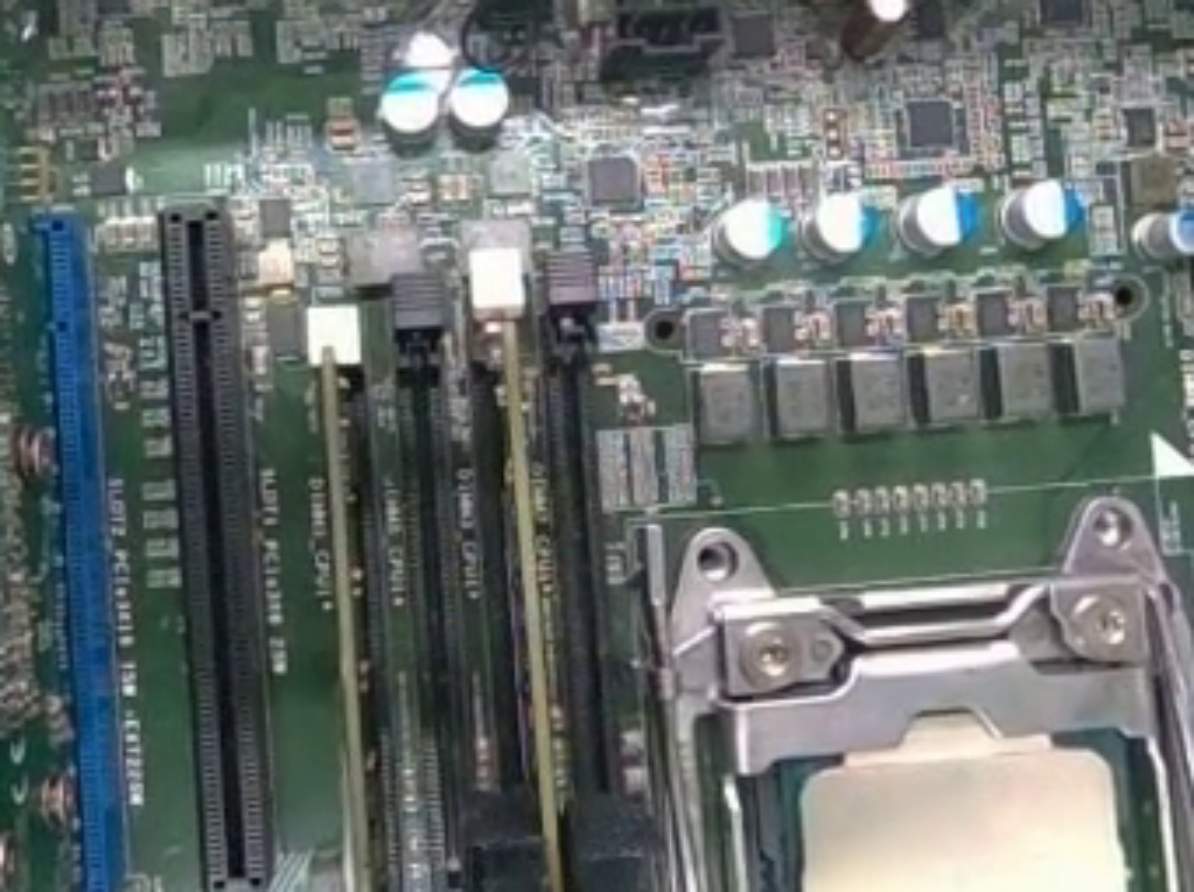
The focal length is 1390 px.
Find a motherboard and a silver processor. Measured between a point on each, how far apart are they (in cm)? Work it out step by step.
Motherboard: at (929, 134), depth ≈ 19.6 cm
Silver processor: at (968, 848), depth ≈ 18.4 cm
Offset in the image plane ≈ 9.7 cm
Depth offset = 19.6 - 18.4 = 1.2 cm
Straight-line distance = √(offset in the image plane² + depth offset²) = √(9.7² + 1.2²) = 9.8 cm
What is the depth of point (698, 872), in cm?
18.8
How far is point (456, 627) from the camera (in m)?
0.189
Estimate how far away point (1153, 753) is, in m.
0.187
